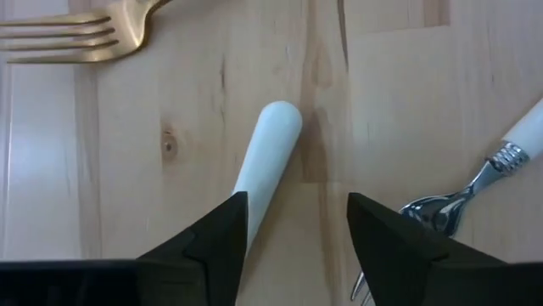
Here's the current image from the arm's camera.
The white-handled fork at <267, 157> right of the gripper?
No

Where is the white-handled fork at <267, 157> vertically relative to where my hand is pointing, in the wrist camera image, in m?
Up by 0.016 metres

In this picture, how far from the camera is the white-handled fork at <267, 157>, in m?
About 0.113 metres

